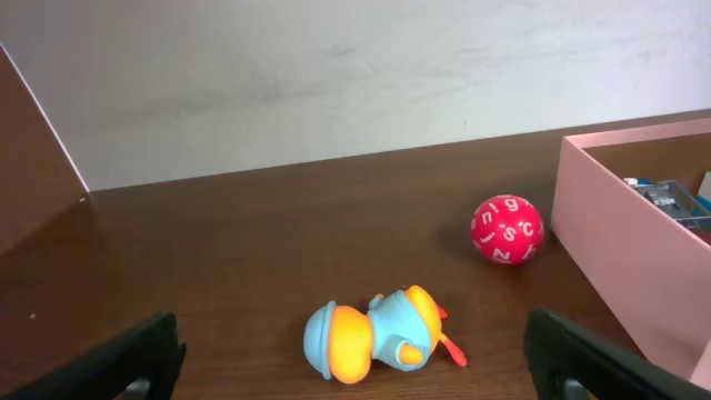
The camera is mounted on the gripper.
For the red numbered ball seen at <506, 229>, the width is 6.4 centimetres.
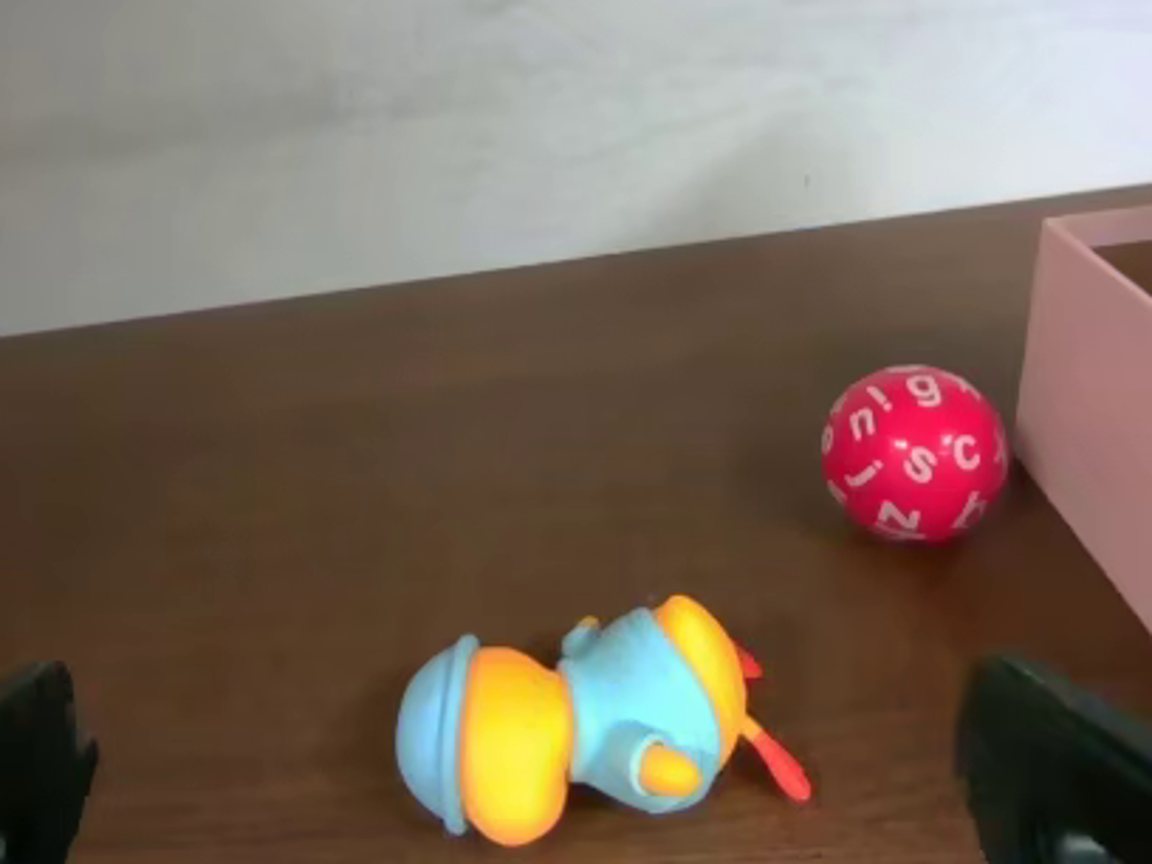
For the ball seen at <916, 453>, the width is 6.3 centimetres.
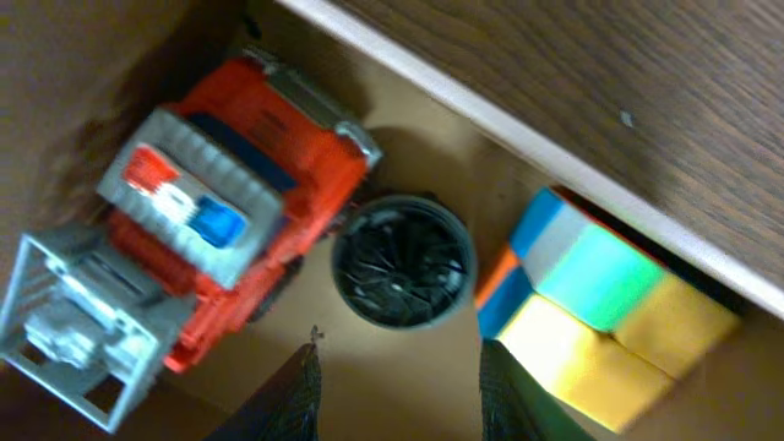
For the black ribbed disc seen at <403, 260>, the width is 5.1 centimetres.
